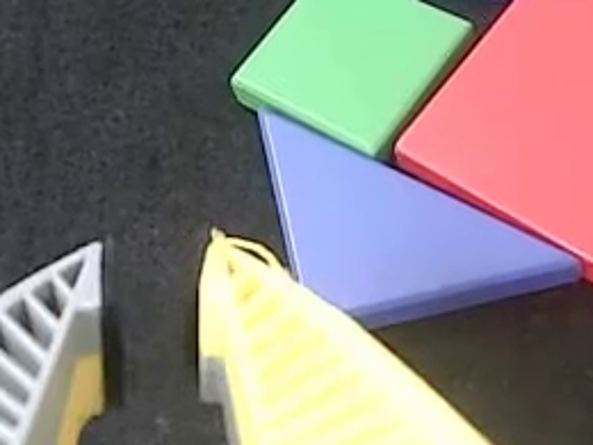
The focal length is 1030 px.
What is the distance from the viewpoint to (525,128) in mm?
195

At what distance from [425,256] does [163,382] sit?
0.053 meters

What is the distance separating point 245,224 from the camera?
207 millimetres

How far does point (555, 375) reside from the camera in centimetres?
18.5

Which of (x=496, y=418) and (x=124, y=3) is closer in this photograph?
(x=496, y=418)

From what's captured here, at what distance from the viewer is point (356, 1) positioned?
0.211 metres

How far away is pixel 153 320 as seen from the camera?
20.1 centimetres

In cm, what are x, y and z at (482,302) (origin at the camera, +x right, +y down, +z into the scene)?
(3.2, 1.3, 18.8)

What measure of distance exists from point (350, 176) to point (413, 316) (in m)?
0.027

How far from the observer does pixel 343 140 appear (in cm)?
19.8

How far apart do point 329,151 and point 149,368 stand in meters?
0.053

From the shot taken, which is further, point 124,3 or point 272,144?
point 124,3

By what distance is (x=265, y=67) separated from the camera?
8.17 inches

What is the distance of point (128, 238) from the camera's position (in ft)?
0.688

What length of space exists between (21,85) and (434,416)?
15.6cm

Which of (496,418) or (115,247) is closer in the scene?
(496,418)

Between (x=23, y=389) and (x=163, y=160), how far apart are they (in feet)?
0.377

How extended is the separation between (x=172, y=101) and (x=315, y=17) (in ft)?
0.120

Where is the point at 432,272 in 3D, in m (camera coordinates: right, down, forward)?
(0.023, 0.008, 0.186)

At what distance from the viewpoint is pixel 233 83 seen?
0.685 ft

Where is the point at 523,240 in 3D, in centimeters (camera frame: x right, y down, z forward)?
(3.9, 0.3, 18.7)
